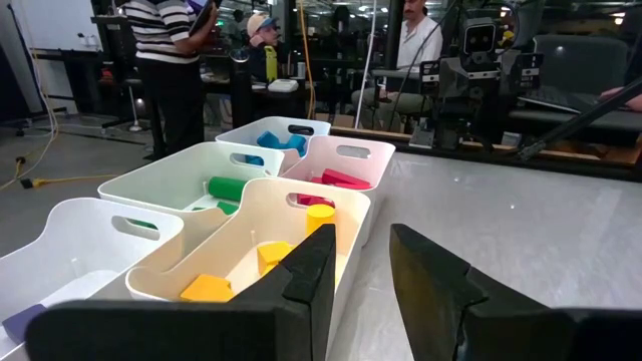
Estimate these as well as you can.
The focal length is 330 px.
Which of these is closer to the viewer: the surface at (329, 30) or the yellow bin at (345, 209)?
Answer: The yellow bin at (345, 209) is nearer the lens.
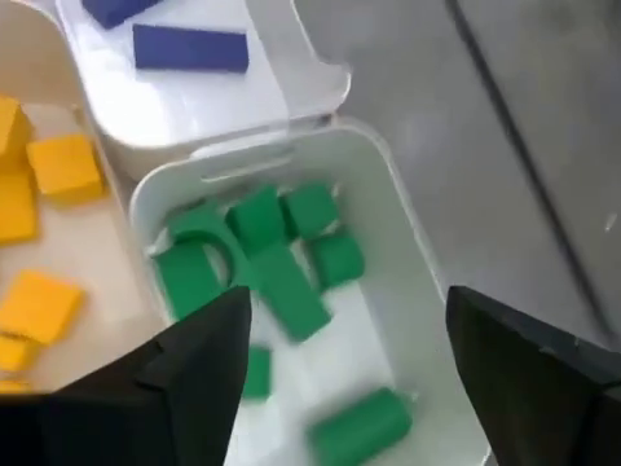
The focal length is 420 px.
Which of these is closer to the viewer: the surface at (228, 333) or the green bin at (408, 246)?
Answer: The surface at (228, 333) is nearer the lens.
